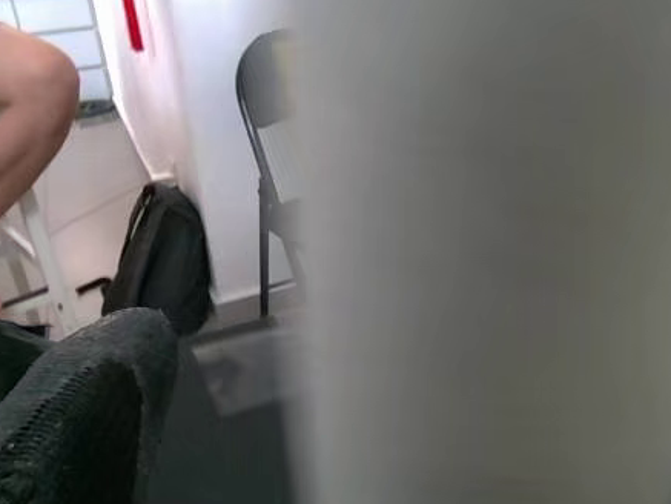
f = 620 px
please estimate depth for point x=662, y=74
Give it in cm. 5.7
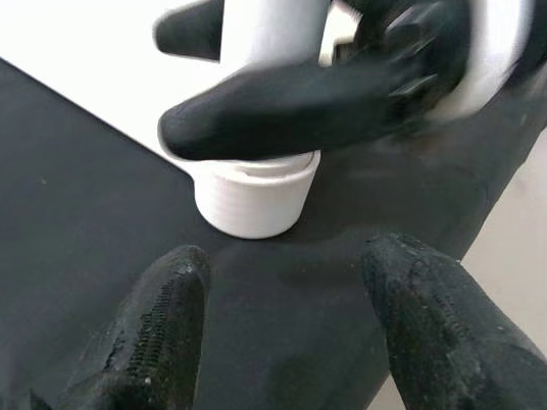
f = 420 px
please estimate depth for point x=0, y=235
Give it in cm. 17.4
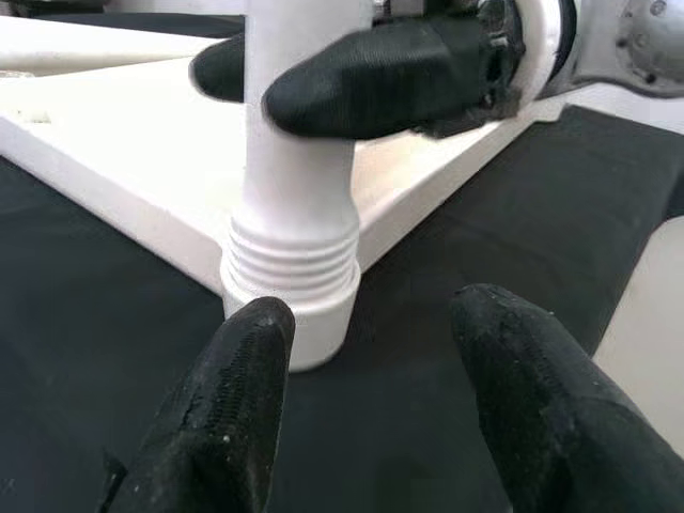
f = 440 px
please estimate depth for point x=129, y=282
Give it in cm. 22.3
